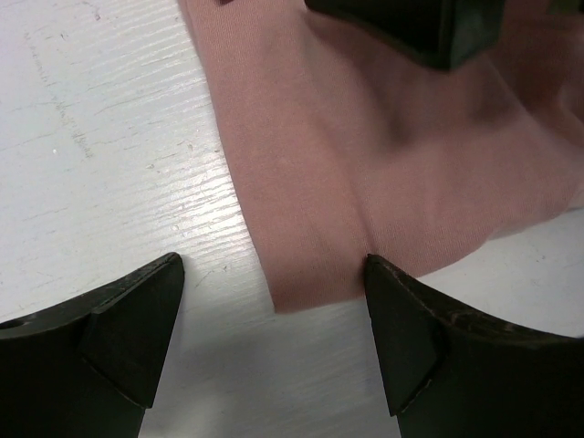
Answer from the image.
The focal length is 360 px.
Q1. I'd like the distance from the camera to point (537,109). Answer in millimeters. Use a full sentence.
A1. From where the picture was taken, point (537,109) is about 152 millimeters away.

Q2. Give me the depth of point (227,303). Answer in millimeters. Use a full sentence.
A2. In this image, the depth of point (227,303) is roughly 152 millimeters.

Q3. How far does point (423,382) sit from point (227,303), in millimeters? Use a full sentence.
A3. The segment joining point (227,303) and point (423,382) has a length of 88 millimeters.

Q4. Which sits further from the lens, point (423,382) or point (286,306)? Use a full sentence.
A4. Of point (286,306) and point (423,382), the camera is farther from point (286,306).

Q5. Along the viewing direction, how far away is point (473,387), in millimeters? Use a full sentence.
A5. The estimated depth of point (473,387) from the camera is 62 millimeters.

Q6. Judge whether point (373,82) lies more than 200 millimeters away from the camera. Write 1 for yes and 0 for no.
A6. 0

